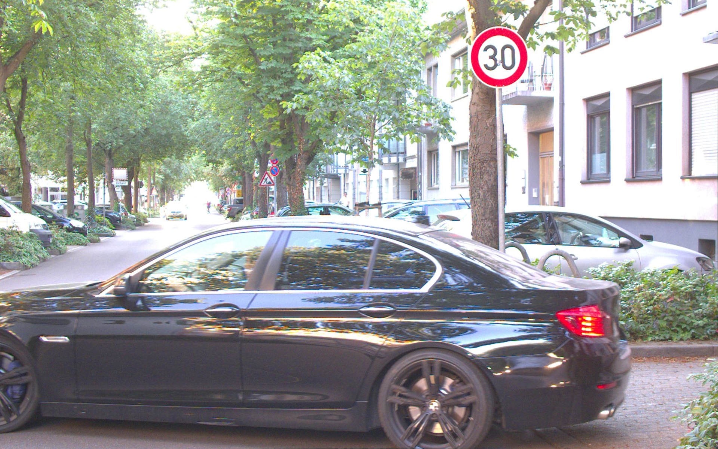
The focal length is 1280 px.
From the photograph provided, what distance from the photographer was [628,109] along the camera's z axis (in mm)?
27432

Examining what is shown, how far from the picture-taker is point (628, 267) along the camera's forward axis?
14.2 metres

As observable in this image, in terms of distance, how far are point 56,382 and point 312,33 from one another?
30.3 m

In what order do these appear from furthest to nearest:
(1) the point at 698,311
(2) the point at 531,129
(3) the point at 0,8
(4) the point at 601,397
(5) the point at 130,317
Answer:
(2) the point at 531,129 > (3) the point at 0,8 > (1) the point at 698,311 > (5) the point at 130,317 > (4) the point at 601,397

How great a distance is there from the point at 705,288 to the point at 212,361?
22.2ft

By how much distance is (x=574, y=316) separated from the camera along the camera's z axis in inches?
291

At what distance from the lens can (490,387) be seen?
24.2 ft

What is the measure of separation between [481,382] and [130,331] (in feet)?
7.18

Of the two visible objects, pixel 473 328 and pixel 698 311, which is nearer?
pixel 473 328

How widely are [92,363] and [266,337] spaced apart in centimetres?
124

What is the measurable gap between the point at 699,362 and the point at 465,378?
5001 mm

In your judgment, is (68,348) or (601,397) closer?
(601,397)

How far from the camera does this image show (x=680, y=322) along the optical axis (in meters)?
12.5

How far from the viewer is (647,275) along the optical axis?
14.0 meters

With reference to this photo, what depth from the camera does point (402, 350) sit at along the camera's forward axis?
7533 millimetres

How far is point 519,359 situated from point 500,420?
40 cm

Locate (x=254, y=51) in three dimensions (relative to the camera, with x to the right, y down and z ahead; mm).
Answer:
(-3075, -5068, 38714)

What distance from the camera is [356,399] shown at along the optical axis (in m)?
7.64

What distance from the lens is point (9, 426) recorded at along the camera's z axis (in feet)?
27.1

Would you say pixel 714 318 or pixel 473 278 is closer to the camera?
pixel 473 278

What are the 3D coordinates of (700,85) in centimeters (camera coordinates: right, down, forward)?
(635, -246, 2362)

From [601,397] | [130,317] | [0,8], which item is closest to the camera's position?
[601,397]

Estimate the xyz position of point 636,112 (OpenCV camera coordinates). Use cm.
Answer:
(588, -223, 2692)
